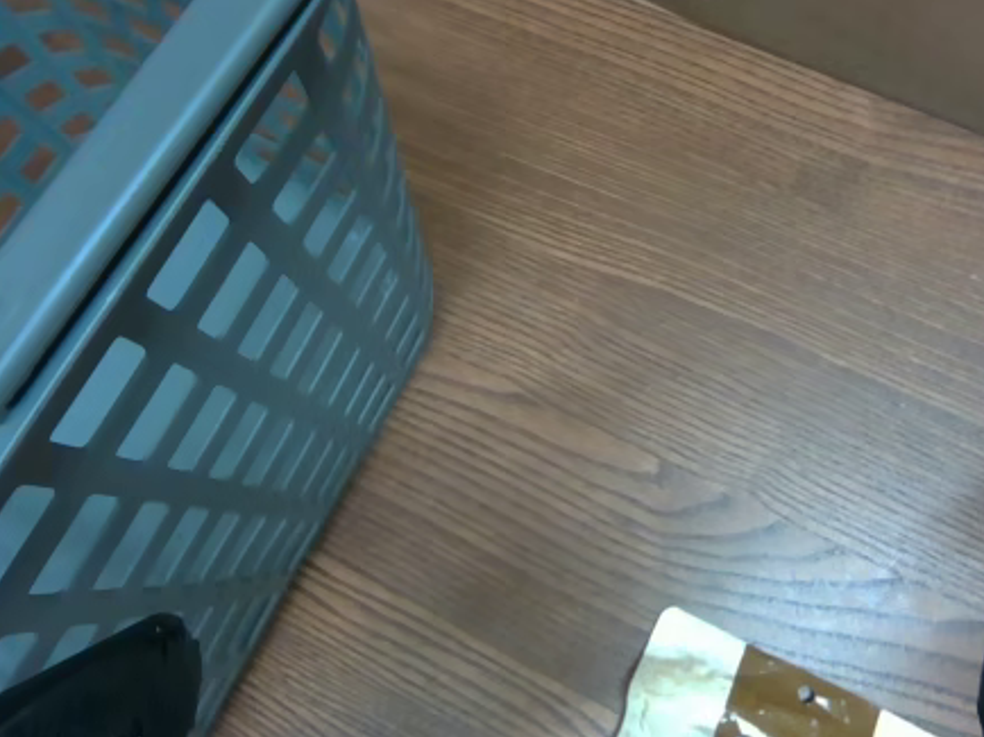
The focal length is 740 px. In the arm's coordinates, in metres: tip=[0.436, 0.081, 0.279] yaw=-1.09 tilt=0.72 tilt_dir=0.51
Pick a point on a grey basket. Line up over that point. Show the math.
Grey basket: at (137, 397)
Spot straight below the gripper: (589, 615)
Error right in the picture ≈ -0.112 m
Error up in the picture ≈ 0.055 m
Picture right, in the arm's axes = (cos(yaw), sin(yaw)) = (cos(-1.09), sin(-1.09)) = (0.462, -0.887)
Picture up, in the arm's axes = (-sin(yaw), cos(yaw)) = (0.887, 0.462)
Move = error right × picture right + error up × picture up = -0.112 × (0.462, -0.887) + 0.055 × (0.887, 0.462) = (-0.003, 0.125) m
Target = tip + move = (0.436, 0.081) + (-0.003, 0.125) = (0.433, 0.206) m
Distance to move = √((-0.003)² + 0.125²) = 0.125 m
Already lined up (within 0.02 m)? 0.125 ≥ 0.02, so no
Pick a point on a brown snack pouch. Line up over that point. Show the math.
Brown snack pouch: at (722, 701)
Spot straight below the gripper: (589, 615)
Error right in the picture ≈ 0.062 m
Error up in the picture ≈ -0.038 m
Picture right, in the arm's axes = (cos(yaw), sin(yaw)) = (cos(-1.09), sin(-1.09)) = (0.462, -0.887)
Picture up, in the arm's axes = (-sin(yaw), cos(yaw)) = (0.887, 0.462)
Move = error right × picture right + error up × picture up = 0.062 × (0.462, -0.887) + (-0.038) × (0.887, 0.462) = (-0.005, -0.073) m
Target = tip + move = (0.436, 0.081) + (-0.005, -0.073) = (0.431, 0.008) m
Distance to move = √((-0.005)² + (-0.073)²) = 0.073 m
Already lined up (within 0.02 m)? 0.073 ≥ 0.02, so no
